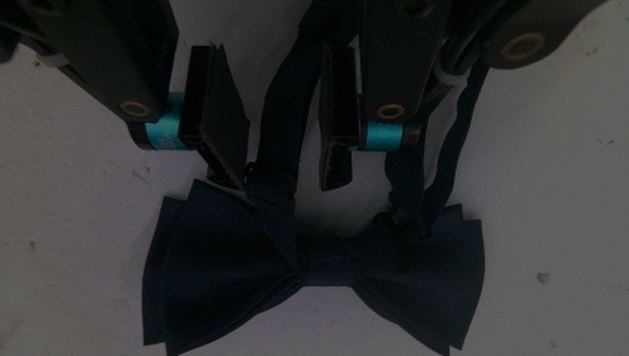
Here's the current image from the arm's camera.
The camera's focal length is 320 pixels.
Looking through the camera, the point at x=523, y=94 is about 11.9 cm away.
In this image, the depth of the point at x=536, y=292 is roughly 13.5 cm.
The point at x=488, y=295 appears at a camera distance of 13.3 cm.
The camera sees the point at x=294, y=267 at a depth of 10.0 cm.
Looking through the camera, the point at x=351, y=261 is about 10.5 cm away.
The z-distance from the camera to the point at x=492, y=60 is 5.5 cm.
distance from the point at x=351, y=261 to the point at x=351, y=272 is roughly 0.3 cm
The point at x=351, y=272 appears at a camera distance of 10.4 cm.
